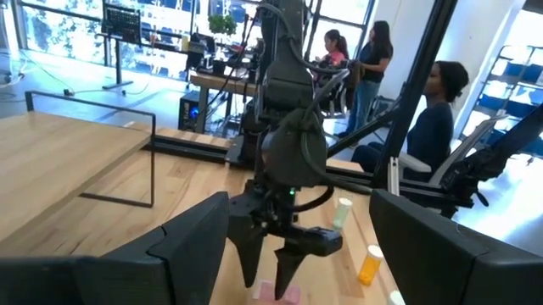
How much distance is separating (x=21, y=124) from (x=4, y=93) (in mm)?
3684

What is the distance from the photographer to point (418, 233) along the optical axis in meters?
0.075

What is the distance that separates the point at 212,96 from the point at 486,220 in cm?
291.8

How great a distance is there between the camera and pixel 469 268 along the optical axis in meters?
0.058

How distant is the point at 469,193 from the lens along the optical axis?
30.84 inches

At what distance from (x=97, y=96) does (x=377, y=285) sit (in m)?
3.978

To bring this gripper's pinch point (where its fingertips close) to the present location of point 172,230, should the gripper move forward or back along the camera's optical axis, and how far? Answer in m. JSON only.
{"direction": "back", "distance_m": 0.038}

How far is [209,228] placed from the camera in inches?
3.20

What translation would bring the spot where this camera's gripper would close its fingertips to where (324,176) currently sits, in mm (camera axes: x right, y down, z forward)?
(39, 2, 161)

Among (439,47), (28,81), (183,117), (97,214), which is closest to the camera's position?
(97,214)

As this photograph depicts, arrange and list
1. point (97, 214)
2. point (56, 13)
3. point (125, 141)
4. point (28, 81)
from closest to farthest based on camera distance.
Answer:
point (125, 141), point (97, 214), point (28, 81), point (56, 13)

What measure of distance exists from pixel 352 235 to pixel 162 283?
1.786ft

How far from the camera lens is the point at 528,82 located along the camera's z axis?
12.025 feet

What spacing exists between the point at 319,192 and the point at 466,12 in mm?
4429

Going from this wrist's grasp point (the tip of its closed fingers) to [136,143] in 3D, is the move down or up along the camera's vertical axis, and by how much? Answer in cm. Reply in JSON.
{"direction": "up", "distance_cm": 3.7}

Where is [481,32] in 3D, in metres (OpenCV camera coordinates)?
(2.832, -1.680, 3.714)

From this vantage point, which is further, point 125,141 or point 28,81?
point 28,81

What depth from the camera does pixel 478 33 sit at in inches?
146.78

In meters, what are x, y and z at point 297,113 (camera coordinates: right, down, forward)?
(0.023, -0.041, 0.271)

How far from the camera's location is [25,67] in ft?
12.338

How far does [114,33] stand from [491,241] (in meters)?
4.489

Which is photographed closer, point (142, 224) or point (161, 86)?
point (142, 224)

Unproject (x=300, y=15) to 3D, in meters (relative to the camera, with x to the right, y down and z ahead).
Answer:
(0.037, -0.194, 0.380)

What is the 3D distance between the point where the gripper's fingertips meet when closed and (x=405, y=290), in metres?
0.046

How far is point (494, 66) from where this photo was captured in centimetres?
380.1

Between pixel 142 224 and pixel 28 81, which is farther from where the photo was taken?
pixel 28 81

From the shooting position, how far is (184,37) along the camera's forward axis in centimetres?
372.1
